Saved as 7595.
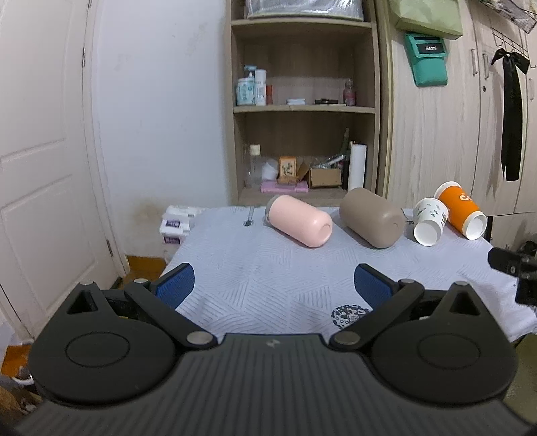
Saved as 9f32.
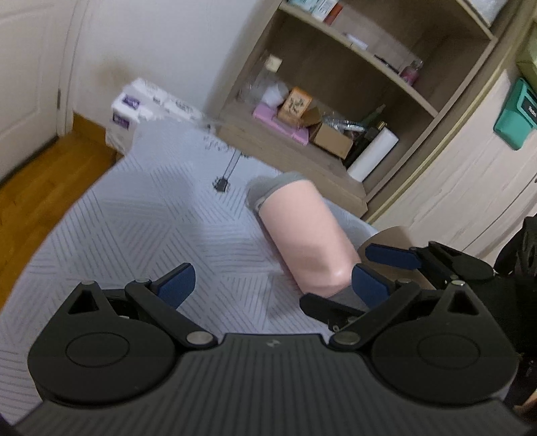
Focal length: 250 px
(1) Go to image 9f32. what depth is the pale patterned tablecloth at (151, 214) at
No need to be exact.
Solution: 18 centimeters.
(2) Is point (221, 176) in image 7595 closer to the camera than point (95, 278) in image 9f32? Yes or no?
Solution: No.
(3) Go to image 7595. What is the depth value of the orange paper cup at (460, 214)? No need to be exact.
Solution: 38 centimeters.
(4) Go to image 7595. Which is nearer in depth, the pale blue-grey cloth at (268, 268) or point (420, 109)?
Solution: The pale blue-grey cloth at (268, 268).
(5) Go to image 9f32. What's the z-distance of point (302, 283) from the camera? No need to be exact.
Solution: 20 centimeters.
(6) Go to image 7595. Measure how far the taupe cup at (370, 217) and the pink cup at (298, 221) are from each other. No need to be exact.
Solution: 11 centimeters.
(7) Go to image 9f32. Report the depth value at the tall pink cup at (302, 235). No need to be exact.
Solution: 20 centimeters.
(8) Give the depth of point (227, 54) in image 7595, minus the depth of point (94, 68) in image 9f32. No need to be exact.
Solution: -13 centimeters.
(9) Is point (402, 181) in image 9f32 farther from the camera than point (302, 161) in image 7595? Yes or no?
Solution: No.
